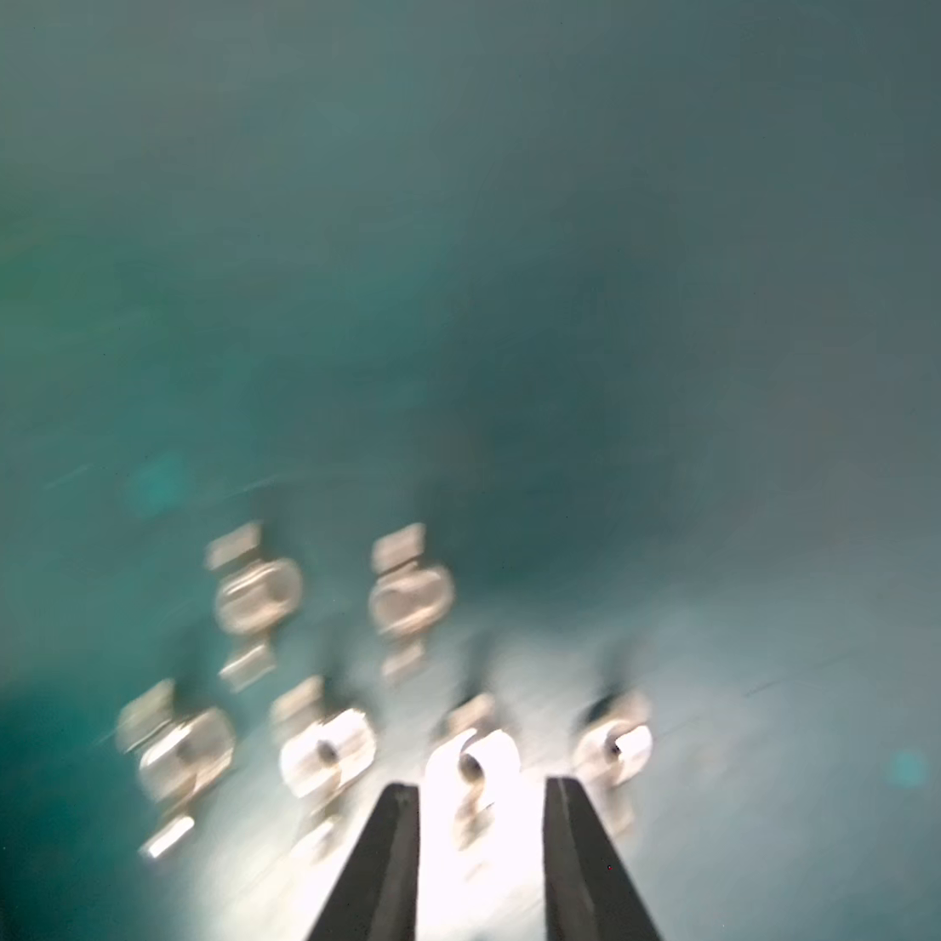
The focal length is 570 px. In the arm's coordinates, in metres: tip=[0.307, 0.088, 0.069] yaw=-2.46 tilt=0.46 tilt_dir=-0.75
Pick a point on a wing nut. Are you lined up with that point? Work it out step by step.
Wing nut: pixel (487, 752)
Going straight down, the gripper lands at: (459, 704)
Gap right in the picture ≈ 0.008 m
Gap up in the picture ≈ -0.013 m
Picture right, in the arm's axes = (cos(yaw), sin(yaw)) = (cos(-2.46), sin(-2.46)) = (-0.777, -0.630)
Picture up, in the arm's axes = (-sin(yaw), cos(yaw)) = (0.630, -0.777)
Move = gap right * picture right + gap up * picture up = 0.008 * (-0.777, -0.630) + (-0.013) * (0.630, -0.777) = (-0.014, 0.005) m
Goal = tip + move = (0.307, 0.088) + (-0.014, 0.005) = (0.293, 0.093) m
Distance to move = sqrt((-0.014)^2 + 0.005^2) = 0.015 m
Lined up (within 0.02 m)? 0.015 < 0.02, so yes
